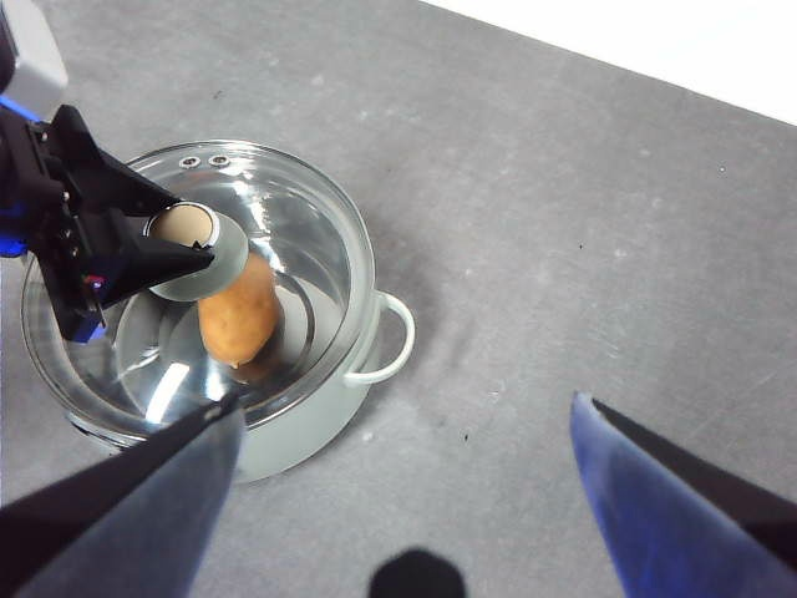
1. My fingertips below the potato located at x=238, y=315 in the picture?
Yes.
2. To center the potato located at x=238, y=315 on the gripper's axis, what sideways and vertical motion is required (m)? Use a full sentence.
To line the gripper up with the potato located at x=238, y=315 in its own frame, it should move 0.126 meters to the left and 0.092 meters down.
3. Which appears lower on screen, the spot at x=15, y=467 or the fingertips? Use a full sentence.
In the picture, the spot at x=15, y=467 appears lower than the fingertips.
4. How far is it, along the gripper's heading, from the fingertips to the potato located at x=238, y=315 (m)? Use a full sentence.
Depth-wise, along the approach, the potato located at x=238, y=315 lies in front of the fingers by 0.271 meters.
